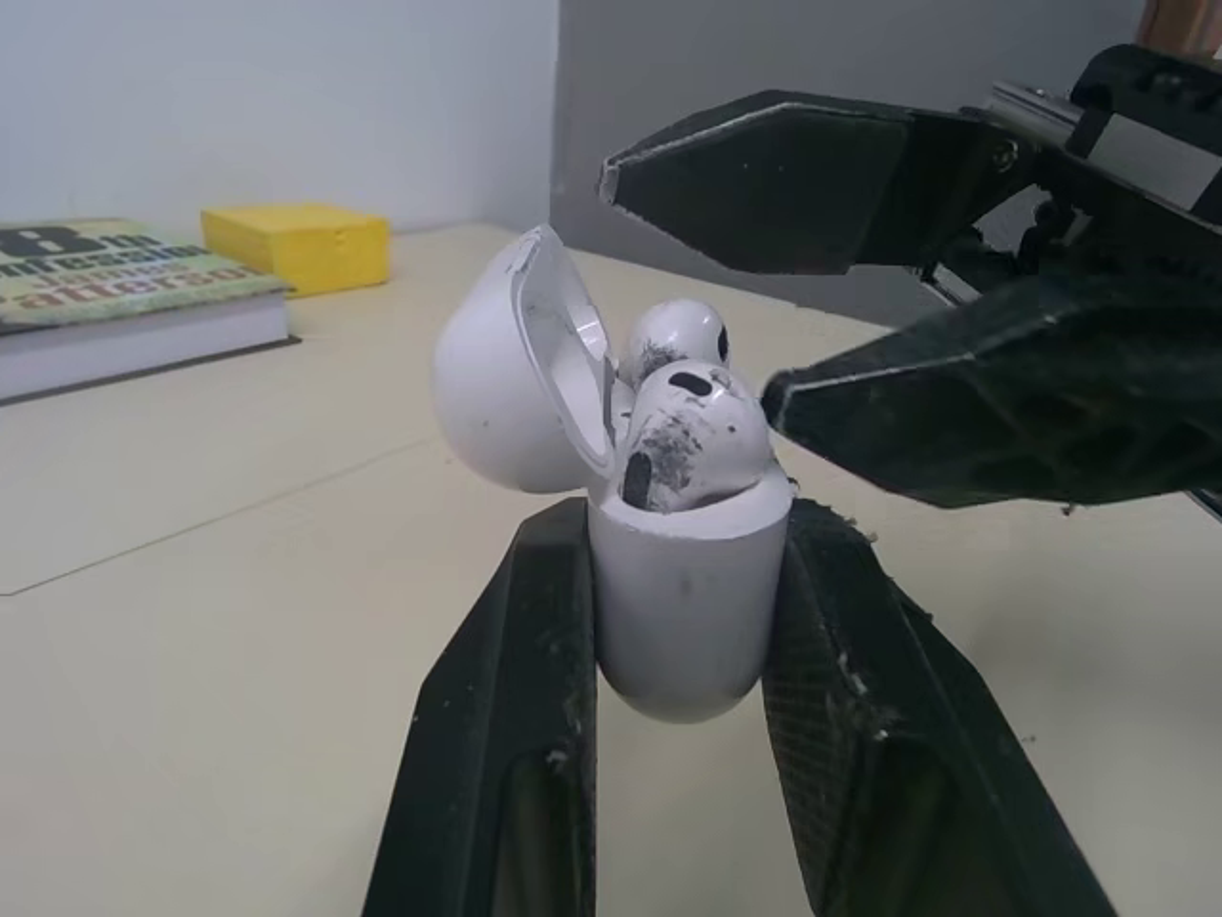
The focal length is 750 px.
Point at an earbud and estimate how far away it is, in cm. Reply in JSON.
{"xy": [680, 329], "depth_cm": 8.5}
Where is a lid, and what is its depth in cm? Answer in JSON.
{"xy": [562, 329], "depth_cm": 8.1}
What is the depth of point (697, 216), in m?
0.11
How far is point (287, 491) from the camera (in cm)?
30.3
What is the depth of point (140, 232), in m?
0.53
